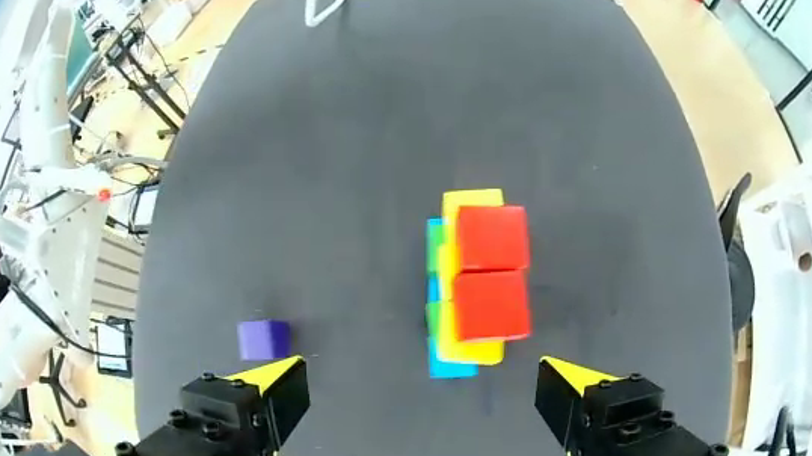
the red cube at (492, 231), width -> 3.2 centimetres
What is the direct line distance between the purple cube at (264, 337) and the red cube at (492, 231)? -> 18.2 centimetres
